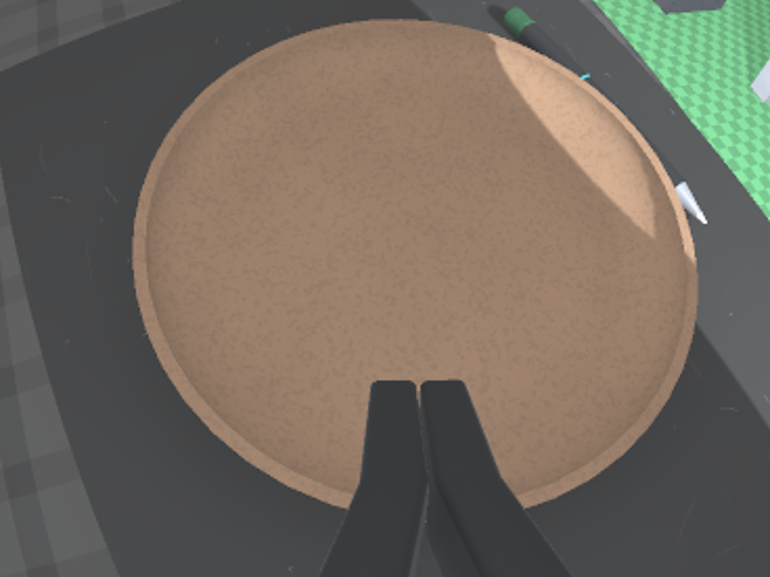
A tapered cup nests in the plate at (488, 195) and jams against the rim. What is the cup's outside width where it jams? 7.6 in.
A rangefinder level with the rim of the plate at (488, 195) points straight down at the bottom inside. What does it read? 0.6 in.
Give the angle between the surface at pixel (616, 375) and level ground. 25°.
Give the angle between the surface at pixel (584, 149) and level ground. 23°.
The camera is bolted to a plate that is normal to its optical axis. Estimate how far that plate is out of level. 26°.
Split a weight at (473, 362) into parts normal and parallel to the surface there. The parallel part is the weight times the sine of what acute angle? 0°.
